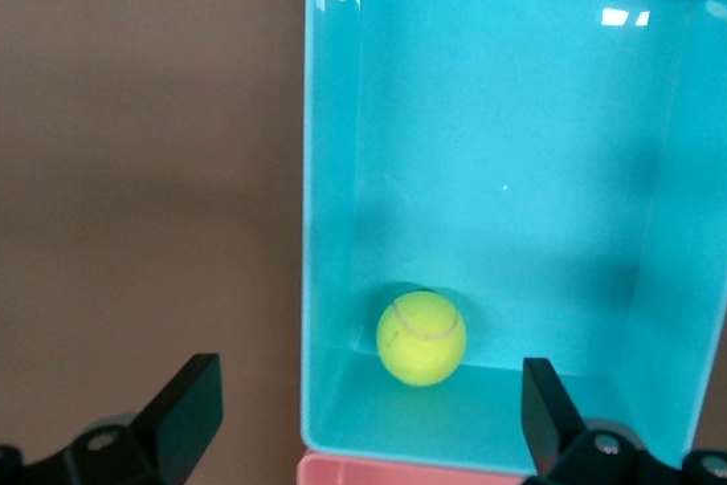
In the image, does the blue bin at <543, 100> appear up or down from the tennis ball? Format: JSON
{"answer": "up"}
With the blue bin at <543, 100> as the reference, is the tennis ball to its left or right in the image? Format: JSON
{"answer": "left"}
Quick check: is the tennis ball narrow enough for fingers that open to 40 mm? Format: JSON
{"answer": false}
